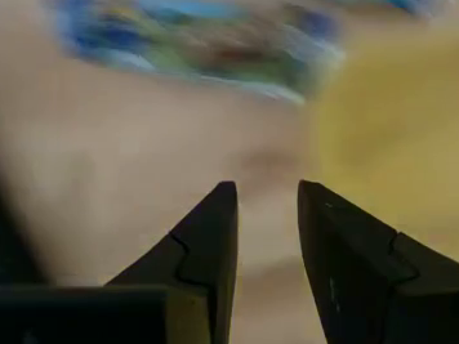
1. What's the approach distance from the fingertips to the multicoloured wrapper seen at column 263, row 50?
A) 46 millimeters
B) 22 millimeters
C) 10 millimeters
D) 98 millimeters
D) 98 millimeters
